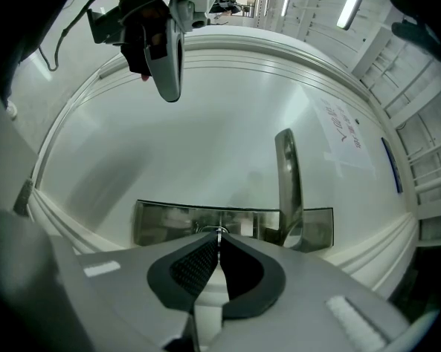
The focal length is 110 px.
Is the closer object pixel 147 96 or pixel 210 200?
pixel 210 200

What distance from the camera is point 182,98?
0.23 metres

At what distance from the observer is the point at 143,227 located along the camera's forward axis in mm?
145

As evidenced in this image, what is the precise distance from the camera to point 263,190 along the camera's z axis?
16.4 centimetres

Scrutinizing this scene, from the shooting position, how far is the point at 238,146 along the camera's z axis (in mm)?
189

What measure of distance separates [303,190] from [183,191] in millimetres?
196

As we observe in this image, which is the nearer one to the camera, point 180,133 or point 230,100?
point 180,133

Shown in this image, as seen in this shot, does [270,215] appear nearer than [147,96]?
Yes

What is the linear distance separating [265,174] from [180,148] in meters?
0.15

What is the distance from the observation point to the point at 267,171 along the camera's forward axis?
173 mm

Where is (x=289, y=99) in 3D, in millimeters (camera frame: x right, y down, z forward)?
(184, -208, 236)

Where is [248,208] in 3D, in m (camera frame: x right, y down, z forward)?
(0.041, 0.047, 0.156)

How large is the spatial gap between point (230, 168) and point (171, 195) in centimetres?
10.0

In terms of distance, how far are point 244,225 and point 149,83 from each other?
48.1cm

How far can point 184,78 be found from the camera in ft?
0.89

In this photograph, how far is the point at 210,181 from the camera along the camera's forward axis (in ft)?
0.56

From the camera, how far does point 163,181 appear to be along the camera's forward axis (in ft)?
0.56

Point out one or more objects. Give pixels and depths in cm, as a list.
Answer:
- lock plate (163, 223): 14.6 cm
- lever handle (287, 181): 10.2 cm
